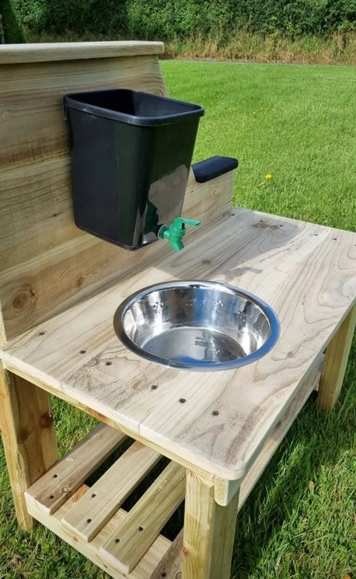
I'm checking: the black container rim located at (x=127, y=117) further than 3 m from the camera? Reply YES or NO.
NO
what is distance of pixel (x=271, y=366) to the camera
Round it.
About 1.2 m
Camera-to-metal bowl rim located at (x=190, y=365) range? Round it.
About 1.2 m
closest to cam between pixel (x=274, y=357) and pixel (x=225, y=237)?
Pixel (x=274, y=357)
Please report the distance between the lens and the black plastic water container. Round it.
About 1.2 m
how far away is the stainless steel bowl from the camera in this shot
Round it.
About 1.6 m
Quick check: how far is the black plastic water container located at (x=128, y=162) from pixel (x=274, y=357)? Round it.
About 0.4 m
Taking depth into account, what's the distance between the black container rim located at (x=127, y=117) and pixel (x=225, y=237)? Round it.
About 0.5 m
